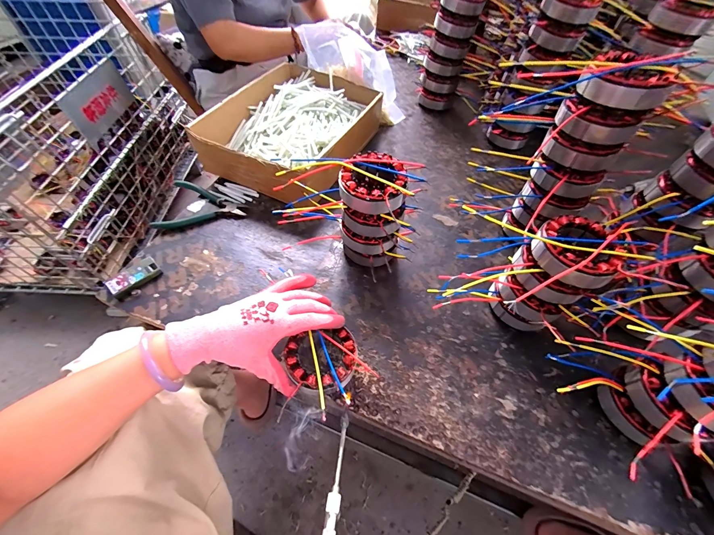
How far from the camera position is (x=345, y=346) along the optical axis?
0.374 meters

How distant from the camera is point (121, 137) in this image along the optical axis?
0.929m

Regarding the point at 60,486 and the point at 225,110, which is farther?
the point at 225,110

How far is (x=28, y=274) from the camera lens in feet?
3.006

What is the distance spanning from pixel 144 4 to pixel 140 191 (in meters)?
0.543

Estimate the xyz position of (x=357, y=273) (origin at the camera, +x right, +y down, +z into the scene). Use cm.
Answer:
(0.0, 0.9, 47.9)

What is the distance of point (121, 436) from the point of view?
308mm

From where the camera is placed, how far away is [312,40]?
25.13 inches

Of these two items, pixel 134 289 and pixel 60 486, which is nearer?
pixel 60 486

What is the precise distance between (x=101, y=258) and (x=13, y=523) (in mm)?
831

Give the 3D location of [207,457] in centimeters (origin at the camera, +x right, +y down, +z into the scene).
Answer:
(-19.2, 24.6, 39.6)

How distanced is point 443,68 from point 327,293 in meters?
0.610

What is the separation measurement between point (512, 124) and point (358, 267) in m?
0.473

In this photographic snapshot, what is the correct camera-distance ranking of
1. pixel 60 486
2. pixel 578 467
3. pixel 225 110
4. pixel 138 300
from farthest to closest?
1. pixel 225 110
2. pixel 138 300
3. pixel 578 467
4. pixel 60 486

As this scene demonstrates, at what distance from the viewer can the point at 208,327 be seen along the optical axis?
1.050 ft

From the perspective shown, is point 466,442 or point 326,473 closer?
point 466,442

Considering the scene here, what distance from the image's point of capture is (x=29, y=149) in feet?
3.890

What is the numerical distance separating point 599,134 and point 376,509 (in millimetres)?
883

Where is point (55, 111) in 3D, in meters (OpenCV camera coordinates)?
(-1.239, -0.640, 1.257)

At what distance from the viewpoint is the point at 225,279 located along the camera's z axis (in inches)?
18.03

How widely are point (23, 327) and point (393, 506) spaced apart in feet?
4.178

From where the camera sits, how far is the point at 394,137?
0.698m

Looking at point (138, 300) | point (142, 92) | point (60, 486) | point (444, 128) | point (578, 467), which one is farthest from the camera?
point (142, 92)
